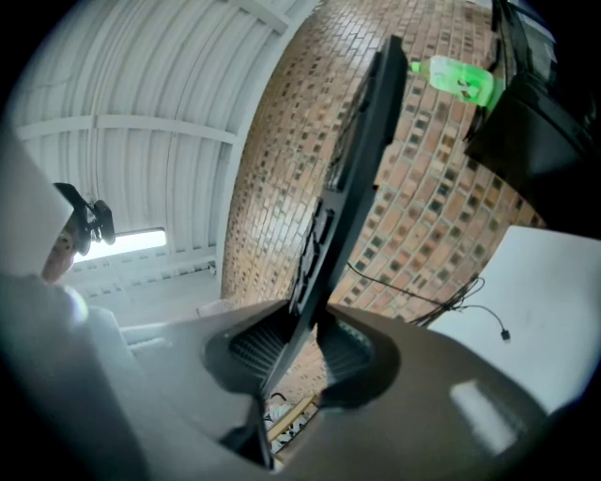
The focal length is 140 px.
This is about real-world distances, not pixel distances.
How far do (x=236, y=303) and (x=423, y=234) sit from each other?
6.514 feet

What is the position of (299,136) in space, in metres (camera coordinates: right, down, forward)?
(-0.017, -0.575, 0.725)

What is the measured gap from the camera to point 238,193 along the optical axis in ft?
4.01

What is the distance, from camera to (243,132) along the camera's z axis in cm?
108.8

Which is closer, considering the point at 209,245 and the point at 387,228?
the point at 387,228

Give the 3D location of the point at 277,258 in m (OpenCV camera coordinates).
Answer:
(-0.170, 0.159, 0.963)

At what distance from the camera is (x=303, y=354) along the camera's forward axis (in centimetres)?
93.9

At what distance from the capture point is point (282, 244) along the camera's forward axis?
0.91 metres

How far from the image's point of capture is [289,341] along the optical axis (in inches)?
3.88

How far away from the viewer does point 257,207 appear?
103.9cm

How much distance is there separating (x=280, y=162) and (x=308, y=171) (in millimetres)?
243

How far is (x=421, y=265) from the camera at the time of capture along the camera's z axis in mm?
446

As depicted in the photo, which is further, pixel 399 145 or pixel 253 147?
pixel 253 147

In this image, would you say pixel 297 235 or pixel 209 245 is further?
pixel 209 245

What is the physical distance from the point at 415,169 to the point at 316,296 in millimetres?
605

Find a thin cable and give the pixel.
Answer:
(456,305)

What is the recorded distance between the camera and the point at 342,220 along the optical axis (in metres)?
0.07

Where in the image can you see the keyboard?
(362, 159)

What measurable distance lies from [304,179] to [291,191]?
11.0 cm
